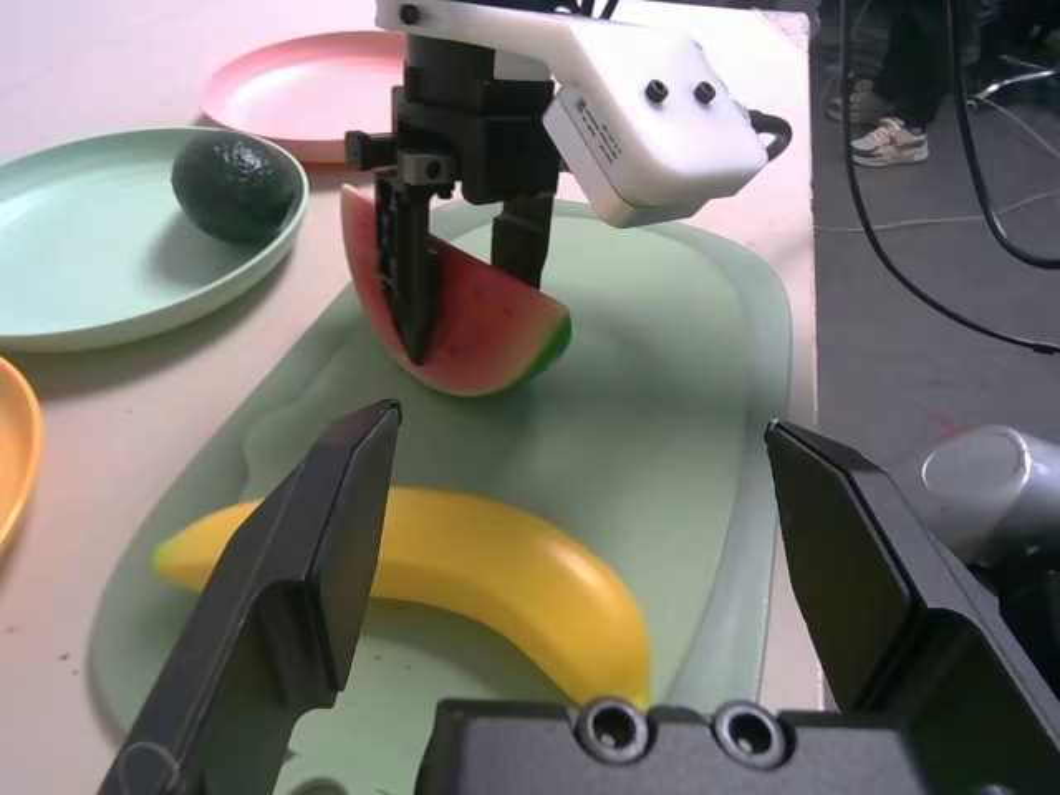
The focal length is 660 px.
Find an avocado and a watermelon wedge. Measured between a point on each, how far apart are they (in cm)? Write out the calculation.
Avocado: at (234, 184), depth ~ 32.4 cm
Watermelon wedge: at (456, 305), depth ~ 25.6 cm
Offset across the image ~ 13.7 cm
Depth offset = 32.4 - 25.6 = 6.8 cm
Distance = sqrt(offset across the image**2 + depth offset**2) = sqrt(13.7**2 + 6.8**2) = 15.3 cm
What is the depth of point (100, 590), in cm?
22.4
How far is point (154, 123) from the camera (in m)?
0.459
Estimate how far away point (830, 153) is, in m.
2.006
